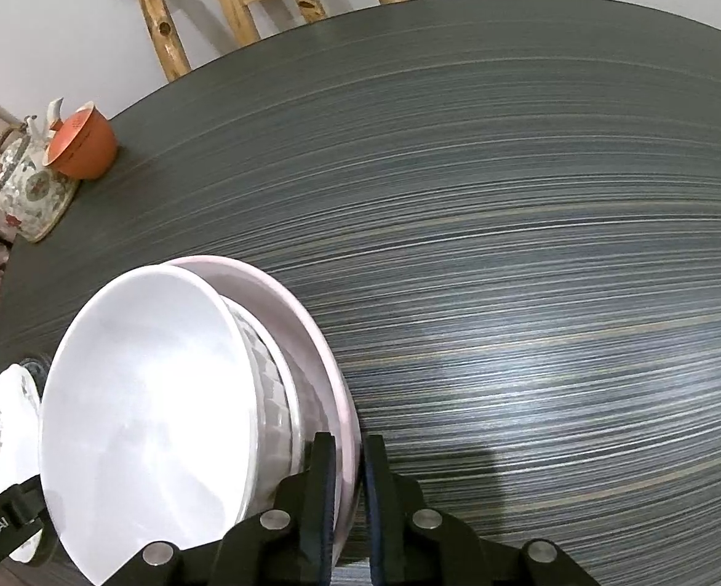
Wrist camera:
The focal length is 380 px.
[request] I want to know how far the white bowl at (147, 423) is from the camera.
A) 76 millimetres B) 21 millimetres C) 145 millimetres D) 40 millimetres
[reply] C
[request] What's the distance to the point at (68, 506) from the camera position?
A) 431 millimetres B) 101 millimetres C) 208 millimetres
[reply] B
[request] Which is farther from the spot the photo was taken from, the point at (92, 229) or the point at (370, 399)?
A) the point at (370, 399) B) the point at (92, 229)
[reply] B
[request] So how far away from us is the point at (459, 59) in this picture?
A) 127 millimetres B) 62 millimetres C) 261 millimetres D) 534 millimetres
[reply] C
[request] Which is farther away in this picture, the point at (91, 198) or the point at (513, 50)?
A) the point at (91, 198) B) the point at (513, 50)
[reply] A
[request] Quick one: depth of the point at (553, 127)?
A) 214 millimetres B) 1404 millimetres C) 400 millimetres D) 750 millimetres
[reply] A
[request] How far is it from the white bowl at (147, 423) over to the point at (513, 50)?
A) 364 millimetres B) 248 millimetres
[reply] A
